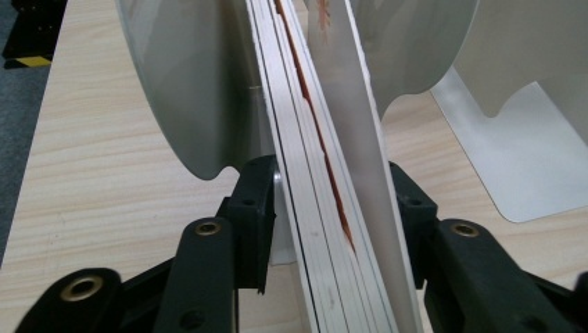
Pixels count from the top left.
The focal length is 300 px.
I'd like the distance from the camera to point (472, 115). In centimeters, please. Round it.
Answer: 23 centimeters from the camera.
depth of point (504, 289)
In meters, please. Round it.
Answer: Around 0.05 meters.
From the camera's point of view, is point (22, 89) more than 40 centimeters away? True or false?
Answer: True
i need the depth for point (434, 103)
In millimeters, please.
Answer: Its depth is about 234 millimeters.
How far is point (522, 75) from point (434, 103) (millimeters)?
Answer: It comes to 66 millimeters.
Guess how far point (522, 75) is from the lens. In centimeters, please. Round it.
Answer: Depth: 17 centimeters.
